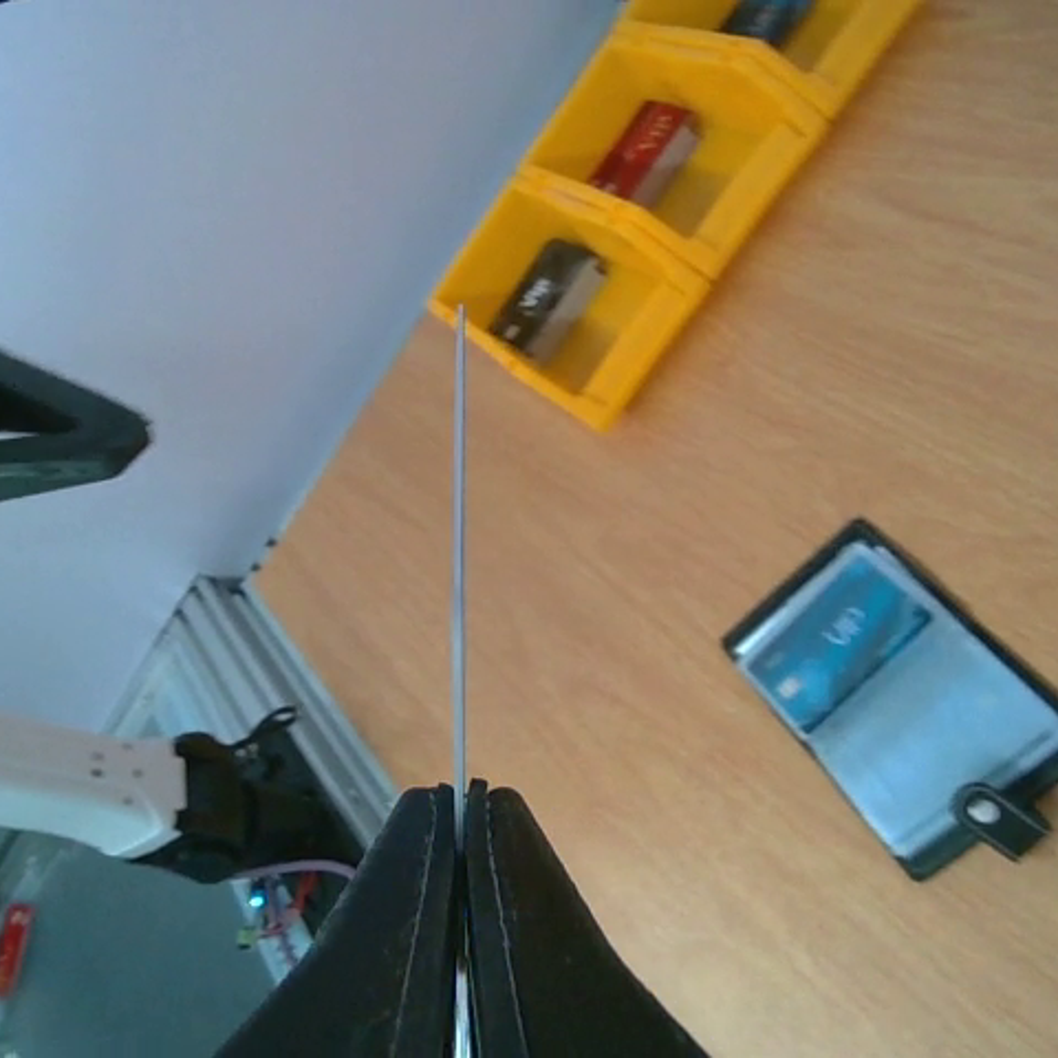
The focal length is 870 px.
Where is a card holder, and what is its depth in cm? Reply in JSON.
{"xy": [935, 728], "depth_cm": 41.0}
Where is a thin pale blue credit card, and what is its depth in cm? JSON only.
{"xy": [862, 618], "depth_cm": 44.7}
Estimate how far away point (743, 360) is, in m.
0.557
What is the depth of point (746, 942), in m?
0.443
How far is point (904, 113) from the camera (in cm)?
53.9
